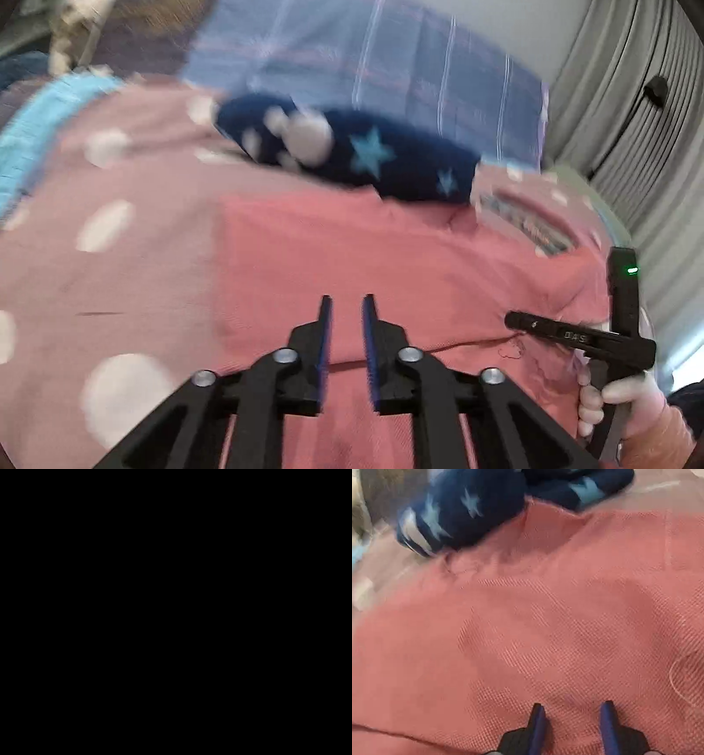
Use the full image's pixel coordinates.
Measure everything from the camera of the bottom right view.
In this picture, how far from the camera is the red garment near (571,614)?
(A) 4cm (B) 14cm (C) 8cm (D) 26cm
(B) 14cm
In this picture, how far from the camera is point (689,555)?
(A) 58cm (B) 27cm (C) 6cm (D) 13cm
(D) 13cm
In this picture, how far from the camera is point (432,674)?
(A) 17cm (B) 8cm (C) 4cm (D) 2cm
(A) 17cm
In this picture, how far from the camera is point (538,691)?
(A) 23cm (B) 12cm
(B) 12cm
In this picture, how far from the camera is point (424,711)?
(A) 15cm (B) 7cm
(A) 15cm
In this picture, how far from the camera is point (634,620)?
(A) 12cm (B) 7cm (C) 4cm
(A) 12cm
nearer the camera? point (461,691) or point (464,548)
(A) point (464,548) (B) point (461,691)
(B) point (461,691)
